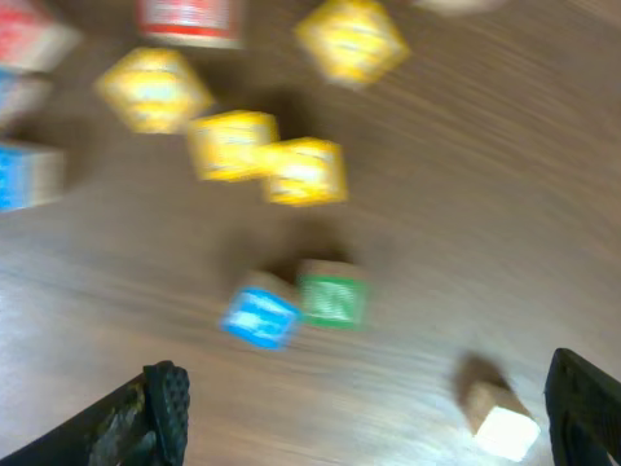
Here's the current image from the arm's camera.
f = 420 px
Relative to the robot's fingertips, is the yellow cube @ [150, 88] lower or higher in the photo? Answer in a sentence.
In the photo, the yellow cube @ [150, 88] appears higher than the robot's fingertips.
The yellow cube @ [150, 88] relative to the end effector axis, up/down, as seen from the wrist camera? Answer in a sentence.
It's 4.6 cm up.
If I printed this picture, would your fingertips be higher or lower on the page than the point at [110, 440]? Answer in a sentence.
The fingertips are higher in the picture.
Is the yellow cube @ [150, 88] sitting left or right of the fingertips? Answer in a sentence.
That's left.
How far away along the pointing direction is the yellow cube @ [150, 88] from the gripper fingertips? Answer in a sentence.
It's 14.3 cm.
